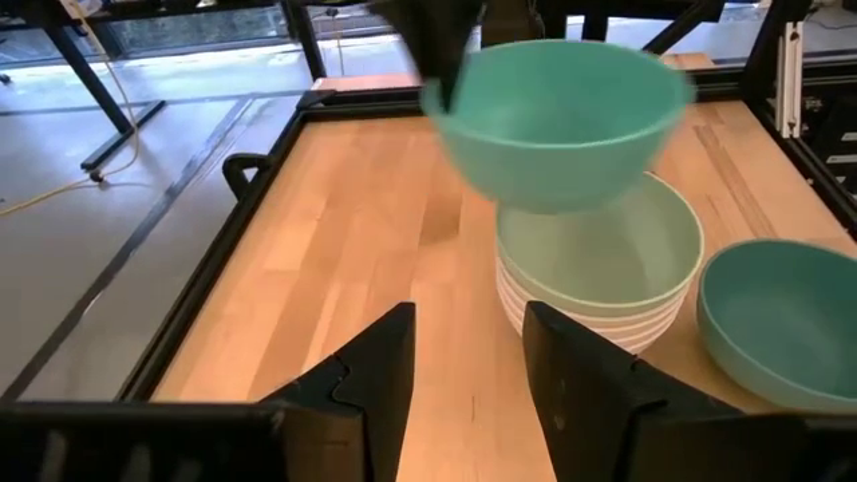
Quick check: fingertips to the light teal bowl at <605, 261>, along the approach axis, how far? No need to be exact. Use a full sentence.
Measured along the approach axis, the fingertips are short of the light teal bowl at <605, 261> by 0.27 m.

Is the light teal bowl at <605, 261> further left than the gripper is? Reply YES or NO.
NO

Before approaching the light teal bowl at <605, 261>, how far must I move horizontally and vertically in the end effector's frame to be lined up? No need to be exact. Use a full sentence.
To center the light teal bowl at <605, 261> on the tool axis, the gripper moves 0.15 m to the right and 0.09 m down.

